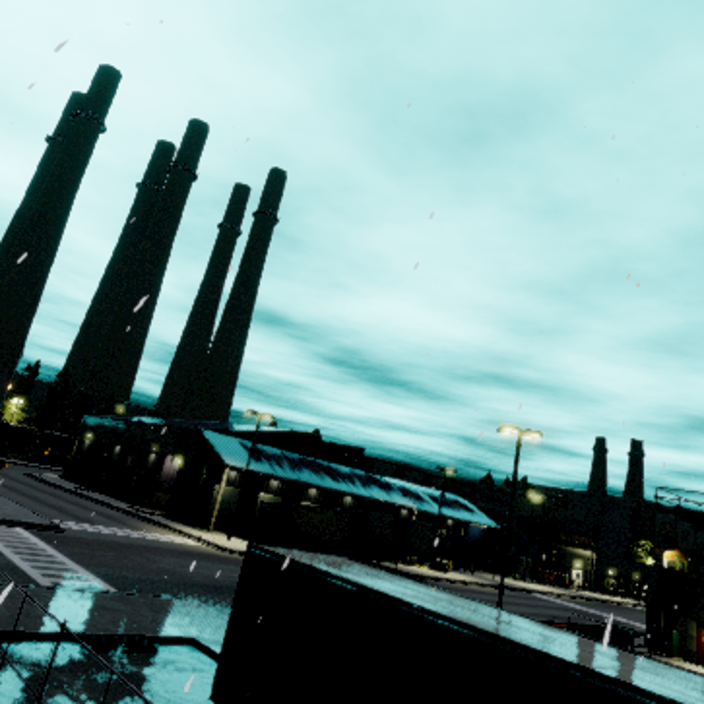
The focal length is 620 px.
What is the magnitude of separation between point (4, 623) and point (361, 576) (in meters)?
11.0

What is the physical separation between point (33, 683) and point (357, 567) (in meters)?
7.46

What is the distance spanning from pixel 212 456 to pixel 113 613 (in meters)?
38.6

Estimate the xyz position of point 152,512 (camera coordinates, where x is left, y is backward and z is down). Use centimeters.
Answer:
(1755, -5726, 1391)

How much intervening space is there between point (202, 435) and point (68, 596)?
3596 centimetres

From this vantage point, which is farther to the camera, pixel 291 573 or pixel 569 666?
pixel 291 573

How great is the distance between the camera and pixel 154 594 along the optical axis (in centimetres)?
2484

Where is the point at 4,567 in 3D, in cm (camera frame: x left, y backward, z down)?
(1328, -2528, 811)

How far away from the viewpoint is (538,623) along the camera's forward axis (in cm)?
1096

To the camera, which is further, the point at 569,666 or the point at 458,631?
the point at 458,631

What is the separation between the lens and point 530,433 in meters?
32.5

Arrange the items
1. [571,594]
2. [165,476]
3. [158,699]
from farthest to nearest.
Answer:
[571,594], [165,476], [158,699]

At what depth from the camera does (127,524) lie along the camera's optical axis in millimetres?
48388

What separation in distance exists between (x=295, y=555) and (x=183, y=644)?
899 centimetres

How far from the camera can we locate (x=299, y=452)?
65667mm

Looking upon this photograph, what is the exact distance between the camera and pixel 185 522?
57.2 metres

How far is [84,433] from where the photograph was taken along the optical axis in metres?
79.1

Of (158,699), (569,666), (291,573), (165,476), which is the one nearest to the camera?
(569,666)

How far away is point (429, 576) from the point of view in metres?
57.7

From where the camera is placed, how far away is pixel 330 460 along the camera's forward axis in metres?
68.3

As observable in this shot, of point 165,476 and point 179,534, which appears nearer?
point 179,534

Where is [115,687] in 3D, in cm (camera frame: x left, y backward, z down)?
(564, -1606, 792)

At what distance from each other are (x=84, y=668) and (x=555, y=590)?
68191mm
